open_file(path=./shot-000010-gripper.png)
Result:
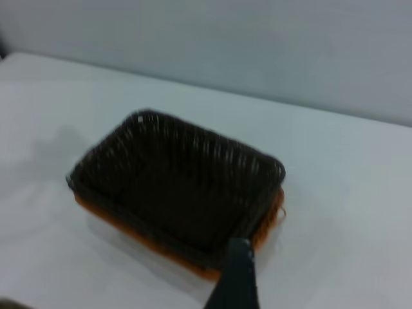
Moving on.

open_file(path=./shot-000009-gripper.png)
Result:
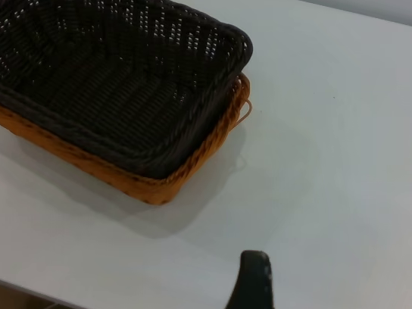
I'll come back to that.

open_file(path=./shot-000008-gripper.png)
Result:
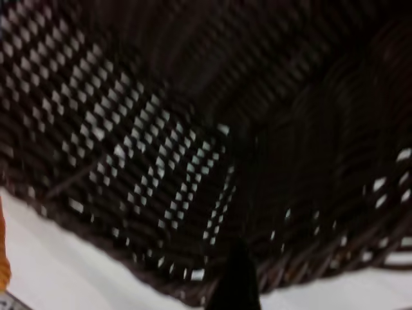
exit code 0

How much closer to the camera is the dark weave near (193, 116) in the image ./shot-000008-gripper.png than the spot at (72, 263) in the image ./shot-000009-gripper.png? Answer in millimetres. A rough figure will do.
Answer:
250mm
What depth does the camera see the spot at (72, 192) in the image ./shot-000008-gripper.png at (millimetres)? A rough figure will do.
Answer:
191mm
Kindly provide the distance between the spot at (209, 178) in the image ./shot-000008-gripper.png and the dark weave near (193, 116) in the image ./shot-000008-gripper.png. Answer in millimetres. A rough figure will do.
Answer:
41mm
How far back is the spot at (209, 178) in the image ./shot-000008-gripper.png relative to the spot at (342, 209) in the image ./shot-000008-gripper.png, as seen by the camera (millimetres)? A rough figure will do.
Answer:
87mm
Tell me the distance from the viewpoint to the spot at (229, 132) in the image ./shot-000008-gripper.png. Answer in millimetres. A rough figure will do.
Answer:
237mm
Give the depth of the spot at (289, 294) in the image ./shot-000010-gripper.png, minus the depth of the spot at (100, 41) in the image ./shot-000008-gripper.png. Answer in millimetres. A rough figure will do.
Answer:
366mm
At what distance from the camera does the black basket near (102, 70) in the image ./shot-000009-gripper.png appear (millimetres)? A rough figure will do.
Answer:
613mm
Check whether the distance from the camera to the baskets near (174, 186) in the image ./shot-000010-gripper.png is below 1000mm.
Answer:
yes
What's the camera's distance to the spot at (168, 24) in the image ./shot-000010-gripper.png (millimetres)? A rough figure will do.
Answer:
828mm
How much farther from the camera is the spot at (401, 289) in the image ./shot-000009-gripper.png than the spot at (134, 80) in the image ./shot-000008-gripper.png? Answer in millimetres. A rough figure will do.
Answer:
254mm
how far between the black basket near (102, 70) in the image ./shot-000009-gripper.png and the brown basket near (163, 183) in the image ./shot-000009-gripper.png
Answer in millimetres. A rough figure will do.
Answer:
237mm
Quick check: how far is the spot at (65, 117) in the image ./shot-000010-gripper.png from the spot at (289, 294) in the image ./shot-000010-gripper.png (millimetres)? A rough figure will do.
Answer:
602mm
